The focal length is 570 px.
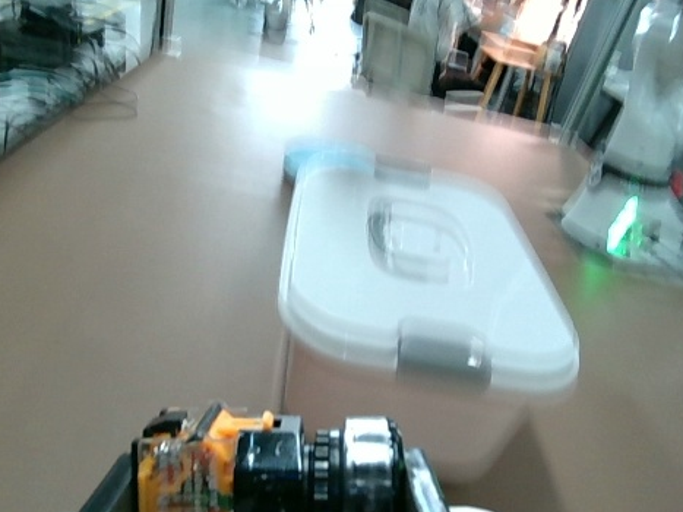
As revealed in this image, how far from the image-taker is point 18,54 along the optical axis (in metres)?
1.084

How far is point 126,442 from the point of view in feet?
1.492

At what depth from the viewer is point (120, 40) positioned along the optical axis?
139.5 centimetres

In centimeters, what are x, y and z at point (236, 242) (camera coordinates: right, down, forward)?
(-14.4, -1.9, 76.6)

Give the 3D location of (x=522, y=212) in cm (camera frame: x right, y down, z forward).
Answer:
(34.5, -8.2, 110.3)

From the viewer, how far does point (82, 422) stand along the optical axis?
46.2 cm

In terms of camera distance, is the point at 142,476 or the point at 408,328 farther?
the point at 408,328

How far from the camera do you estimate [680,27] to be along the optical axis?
80.4 cm

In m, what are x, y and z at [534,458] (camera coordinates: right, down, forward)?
(0.184, 0.194, 0.549)

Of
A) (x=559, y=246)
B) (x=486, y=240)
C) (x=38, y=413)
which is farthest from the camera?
(x=559, y=246)

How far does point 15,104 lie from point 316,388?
826mm

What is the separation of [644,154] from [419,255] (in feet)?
1.950

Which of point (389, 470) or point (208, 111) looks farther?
point (208, 111)

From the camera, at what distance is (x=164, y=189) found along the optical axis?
0.852 m

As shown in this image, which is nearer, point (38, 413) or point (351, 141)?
point (38, 413)

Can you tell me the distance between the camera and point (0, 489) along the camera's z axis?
39.6 cm

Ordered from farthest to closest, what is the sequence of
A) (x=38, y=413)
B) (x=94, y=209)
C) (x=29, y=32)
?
1. (x=29, y=32)
2. (x=94, y=209)
3. (x=38, y=413)

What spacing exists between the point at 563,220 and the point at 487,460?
689mm

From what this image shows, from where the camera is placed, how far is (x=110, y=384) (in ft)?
1.652

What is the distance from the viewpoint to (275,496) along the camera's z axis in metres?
0.130

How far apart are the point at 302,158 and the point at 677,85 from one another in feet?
1.939

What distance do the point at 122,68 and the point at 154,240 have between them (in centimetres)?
78.6

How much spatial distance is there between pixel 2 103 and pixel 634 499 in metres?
1.044
